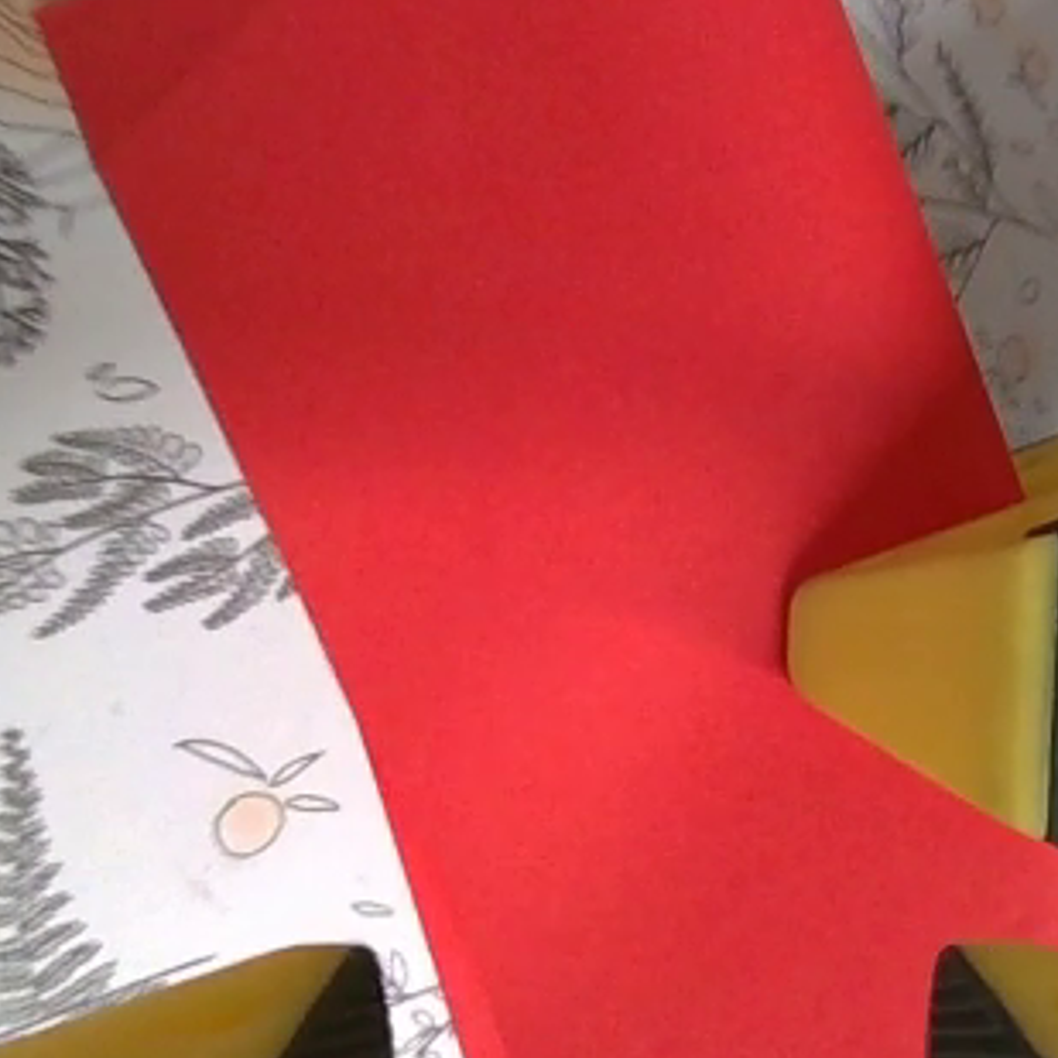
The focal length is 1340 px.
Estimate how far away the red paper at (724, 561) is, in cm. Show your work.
Real span ~ 9.1 cm
Edge pixels: (354, 702), (1004, 455)
Span in pixels = sqrt((1004 - 354)**2 + (702 - 455)**2) = 695 px
Depth = focal length * real span / span in pixels = 1340 * 9.1 / 695 = 17.5 cm
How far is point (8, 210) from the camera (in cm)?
14.3
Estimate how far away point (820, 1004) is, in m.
0.18
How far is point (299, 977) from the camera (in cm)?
8.3
